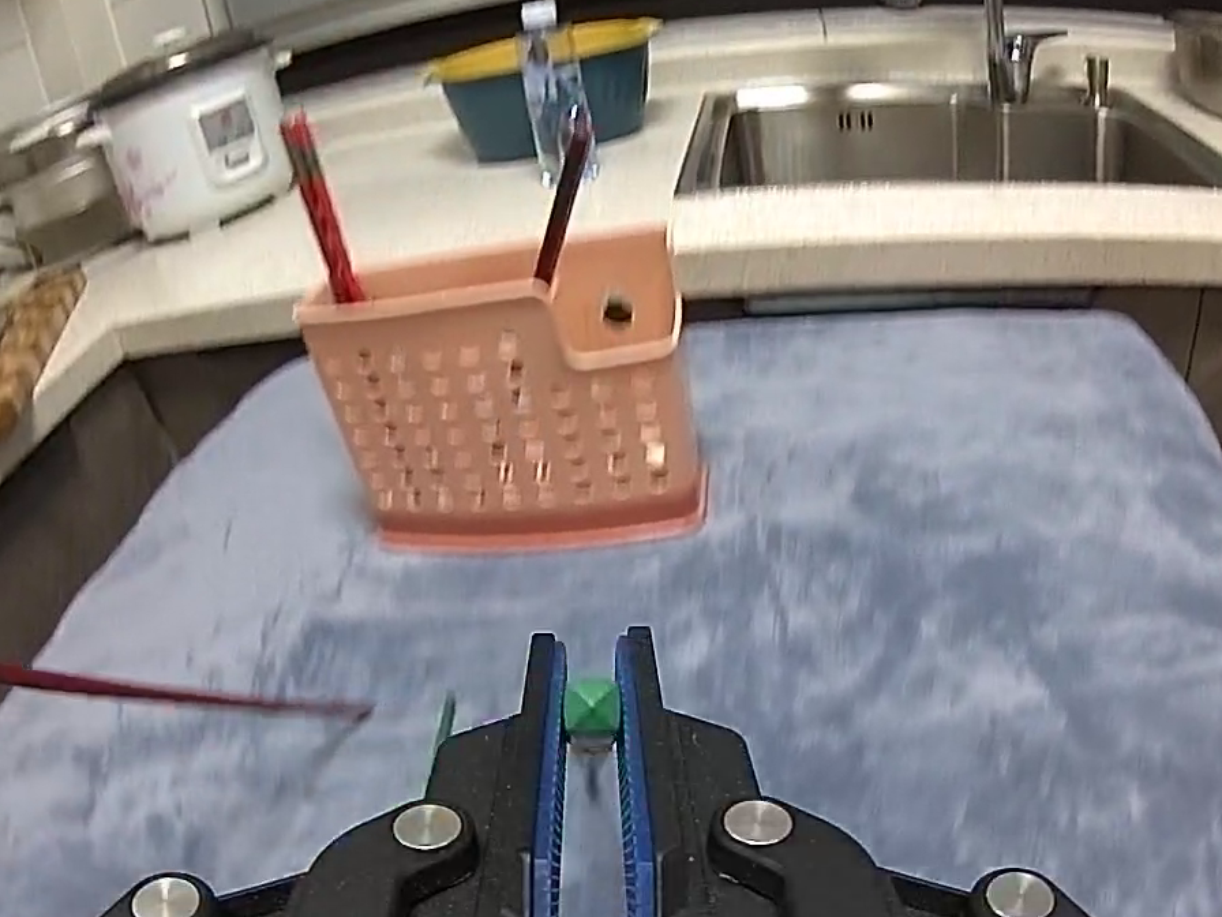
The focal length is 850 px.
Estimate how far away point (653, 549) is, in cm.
42.4
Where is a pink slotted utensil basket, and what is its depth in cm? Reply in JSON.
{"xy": [502, 412], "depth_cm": 40.3}
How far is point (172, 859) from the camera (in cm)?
30.5
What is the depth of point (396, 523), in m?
0.465
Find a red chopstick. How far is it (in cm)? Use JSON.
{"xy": [297, 135], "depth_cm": 42.3}
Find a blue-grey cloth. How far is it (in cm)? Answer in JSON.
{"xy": [986, 603], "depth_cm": 34.2}
